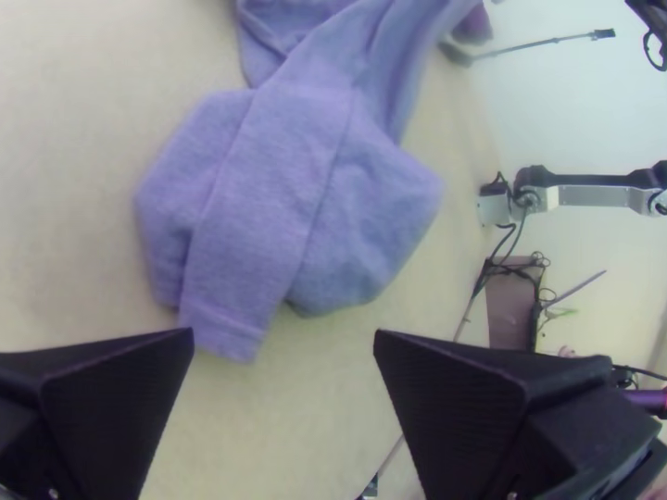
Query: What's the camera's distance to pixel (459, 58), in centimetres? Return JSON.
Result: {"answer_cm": 53.6}
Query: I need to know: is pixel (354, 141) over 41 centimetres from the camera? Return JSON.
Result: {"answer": false}
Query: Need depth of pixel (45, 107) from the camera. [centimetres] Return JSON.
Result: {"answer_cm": 9.8}
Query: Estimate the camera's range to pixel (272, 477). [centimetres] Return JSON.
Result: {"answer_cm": 19.5}
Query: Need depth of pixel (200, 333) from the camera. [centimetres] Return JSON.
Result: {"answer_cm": 14.4}
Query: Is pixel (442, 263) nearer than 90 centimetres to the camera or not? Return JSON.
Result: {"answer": true}
